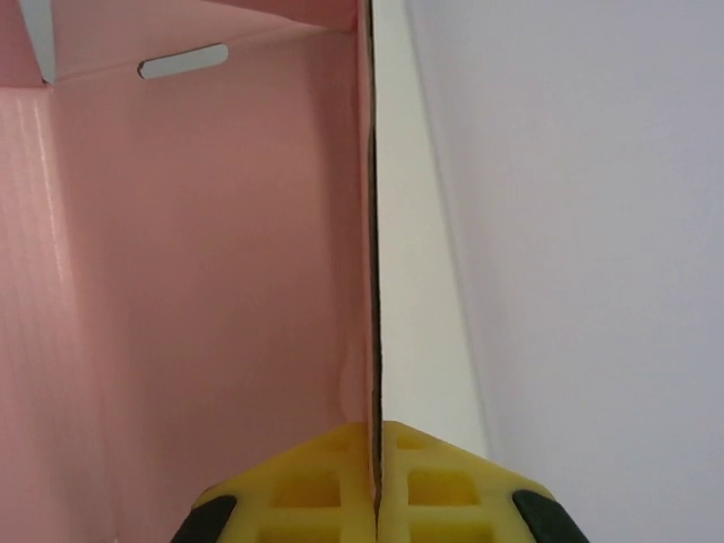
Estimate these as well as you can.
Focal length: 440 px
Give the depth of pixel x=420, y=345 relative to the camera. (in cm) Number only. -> 40.8
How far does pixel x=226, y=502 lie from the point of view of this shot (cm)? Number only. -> 6.3
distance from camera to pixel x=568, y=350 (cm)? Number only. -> 43.4
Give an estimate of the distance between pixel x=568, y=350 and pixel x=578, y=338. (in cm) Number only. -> 1.5
